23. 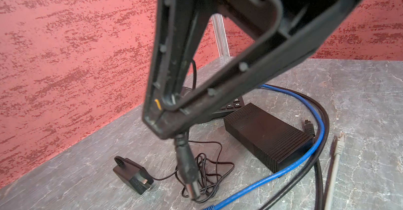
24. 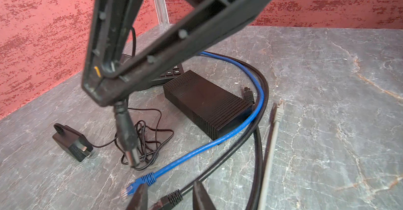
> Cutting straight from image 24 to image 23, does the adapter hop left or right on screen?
Right.
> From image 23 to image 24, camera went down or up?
Down.
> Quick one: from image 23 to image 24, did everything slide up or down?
Up.
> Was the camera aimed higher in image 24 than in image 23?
No.
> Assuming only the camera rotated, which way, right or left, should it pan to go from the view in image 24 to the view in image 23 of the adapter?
Left.
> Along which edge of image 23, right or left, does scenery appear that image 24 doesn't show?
Left.
